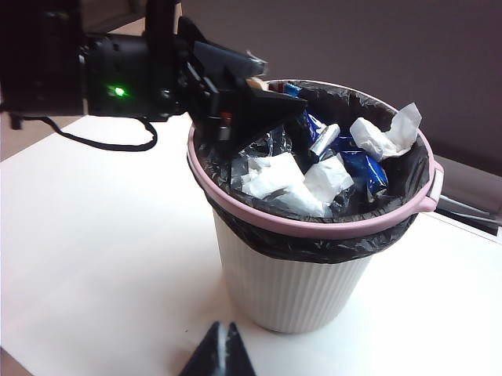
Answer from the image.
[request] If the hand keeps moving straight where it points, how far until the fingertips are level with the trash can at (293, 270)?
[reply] approximately 0.198 meters
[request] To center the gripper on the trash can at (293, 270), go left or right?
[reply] right
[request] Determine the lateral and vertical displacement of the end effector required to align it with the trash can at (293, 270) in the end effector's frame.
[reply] 0.043 meters to the right and 0.175 meters down
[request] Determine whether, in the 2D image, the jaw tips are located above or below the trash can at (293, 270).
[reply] below
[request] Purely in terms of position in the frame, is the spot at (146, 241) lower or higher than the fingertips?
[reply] higher
